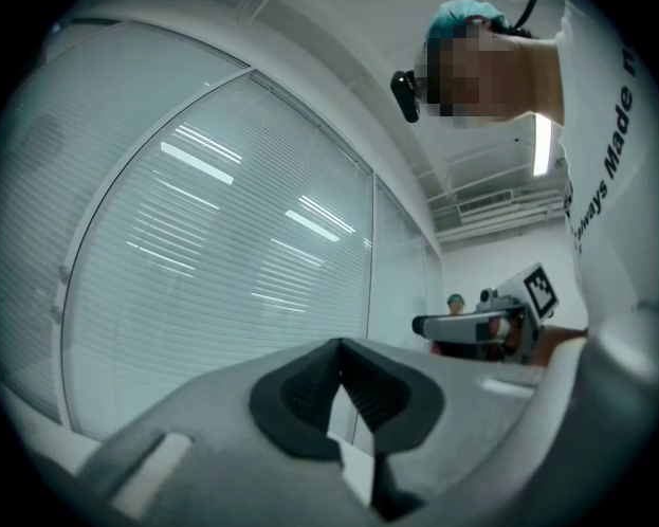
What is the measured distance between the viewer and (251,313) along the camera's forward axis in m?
0.535

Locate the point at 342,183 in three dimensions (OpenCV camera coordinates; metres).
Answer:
(0.088, -0.553, 1.031)

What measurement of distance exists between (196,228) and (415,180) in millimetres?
3281

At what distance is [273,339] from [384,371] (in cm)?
61.4

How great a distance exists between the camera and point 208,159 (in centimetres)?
47.7

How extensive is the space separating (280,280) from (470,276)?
137.50 inches

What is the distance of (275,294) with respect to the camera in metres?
0.612

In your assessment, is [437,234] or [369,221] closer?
[369,221]

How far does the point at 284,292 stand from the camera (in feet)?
2.097

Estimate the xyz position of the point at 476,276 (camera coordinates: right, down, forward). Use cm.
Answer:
(282.3, 26.2, 242.5)

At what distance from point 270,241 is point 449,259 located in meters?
3.590

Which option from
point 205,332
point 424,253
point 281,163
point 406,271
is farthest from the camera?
point 424,253

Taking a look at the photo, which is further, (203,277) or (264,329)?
(264,329)

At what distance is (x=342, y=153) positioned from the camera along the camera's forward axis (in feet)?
3.648

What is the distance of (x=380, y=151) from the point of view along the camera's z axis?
5.343 feet

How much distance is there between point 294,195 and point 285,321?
591 mm

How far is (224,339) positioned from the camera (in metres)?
0.456

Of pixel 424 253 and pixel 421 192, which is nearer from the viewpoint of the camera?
pixel 424 253

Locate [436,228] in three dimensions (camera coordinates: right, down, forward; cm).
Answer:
(237.1, -78.4, 311.6)

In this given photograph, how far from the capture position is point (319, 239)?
32.13 inches

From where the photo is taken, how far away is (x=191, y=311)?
0.403 m

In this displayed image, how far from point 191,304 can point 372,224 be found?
46.93 inches

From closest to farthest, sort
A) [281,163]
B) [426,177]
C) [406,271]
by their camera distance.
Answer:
[281,163] → [406,271] → [426,177]
